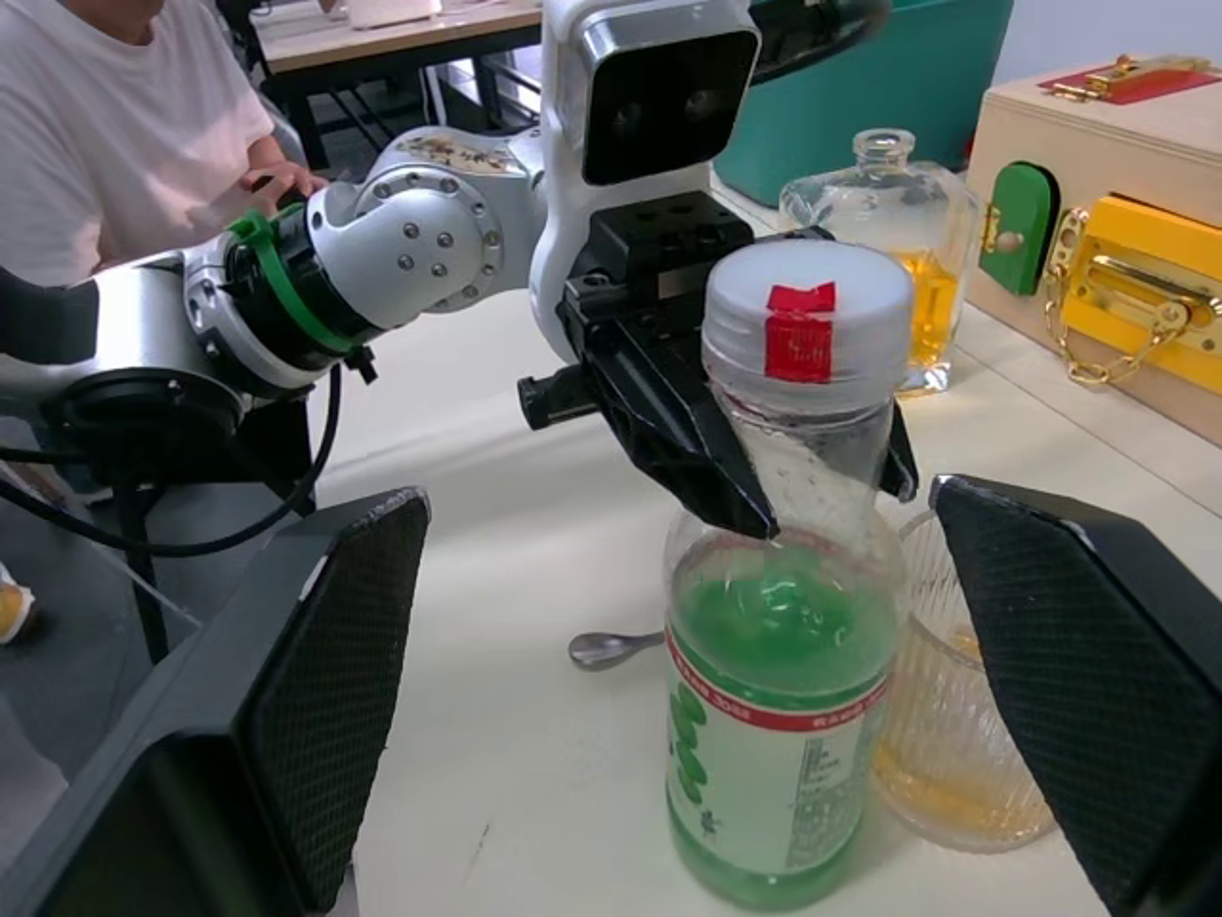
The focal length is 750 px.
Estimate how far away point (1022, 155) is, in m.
0.429
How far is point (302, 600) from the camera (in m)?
0.065
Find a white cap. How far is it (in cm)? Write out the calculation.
Pixel: (808, 319)
Edges: (705, 321), (909, 330)
Size in the image = sqrt((909 - 705)^2 + (330 - 321)^2) = 204 px
True size ≈ 3.5 cm
Depth = focal length * true size / size in the image = 750 * 3.5 / 204 = 12.9 cm
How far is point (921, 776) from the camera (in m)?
0.227
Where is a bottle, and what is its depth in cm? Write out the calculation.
Pixel: (783, 625)
Edges: (666, 571), (903, 578)
Size in the image = sqrt((903 - 666)^2 + (578 - 571)^2) = 237 px
True size ≈ 5.5 cm
Depth = focal length * true size / size in the image = 750 * 5.5 / 237 = 17.4 cm
